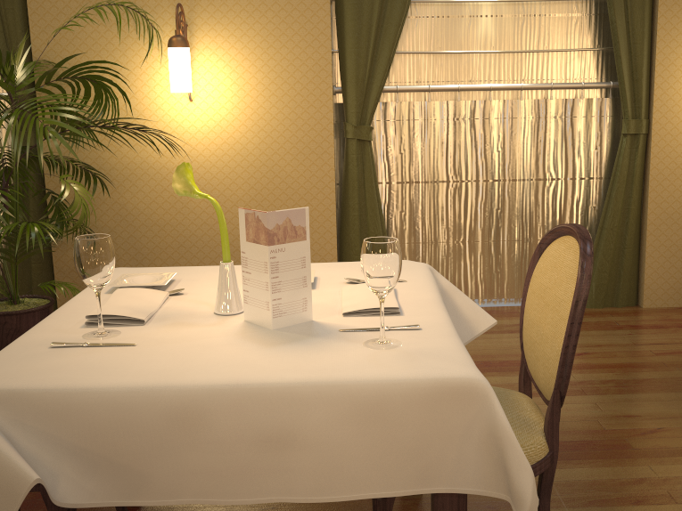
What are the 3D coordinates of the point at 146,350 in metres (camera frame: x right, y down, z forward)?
(-0.41, 0.20, 1.70)

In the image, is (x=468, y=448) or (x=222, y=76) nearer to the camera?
(x=468, y=448)

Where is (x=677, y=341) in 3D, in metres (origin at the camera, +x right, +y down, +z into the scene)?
(1.76, 0.45, 4.06)

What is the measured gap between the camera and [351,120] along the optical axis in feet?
14.9

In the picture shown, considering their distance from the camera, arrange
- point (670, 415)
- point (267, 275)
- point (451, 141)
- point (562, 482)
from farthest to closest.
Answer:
point (451, 141)
point (670, 415)
point (562, 482)
point (267, 275)

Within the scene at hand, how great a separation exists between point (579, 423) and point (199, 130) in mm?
2639

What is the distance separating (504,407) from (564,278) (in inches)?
14.6

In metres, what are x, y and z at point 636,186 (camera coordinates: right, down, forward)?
(1.75, -0.41, 4.60)

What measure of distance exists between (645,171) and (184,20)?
2.78 meters

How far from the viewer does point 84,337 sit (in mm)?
1807

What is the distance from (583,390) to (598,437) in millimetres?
495

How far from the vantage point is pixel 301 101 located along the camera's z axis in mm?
4485

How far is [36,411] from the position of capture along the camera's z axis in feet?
4.93

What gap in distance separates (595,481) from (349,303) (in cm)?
121

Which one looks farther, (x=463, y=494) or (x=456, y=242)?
(x=456, y=242)

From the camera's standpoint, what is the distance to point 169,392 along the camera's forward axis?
149 centimetres

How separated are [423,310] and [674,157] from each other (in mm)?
3195

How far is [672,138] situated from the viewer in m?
4.52

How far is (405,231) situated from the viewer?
4810 millimetres

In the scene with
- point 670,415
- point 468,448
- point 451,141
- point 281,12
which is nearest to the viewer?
point 468,448

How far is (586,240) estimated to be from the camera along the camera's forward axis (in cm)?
186

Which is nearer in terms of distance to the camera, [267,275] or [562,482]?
[267,275]

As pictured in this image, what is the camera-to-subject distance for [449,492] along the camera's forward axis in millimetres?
1548
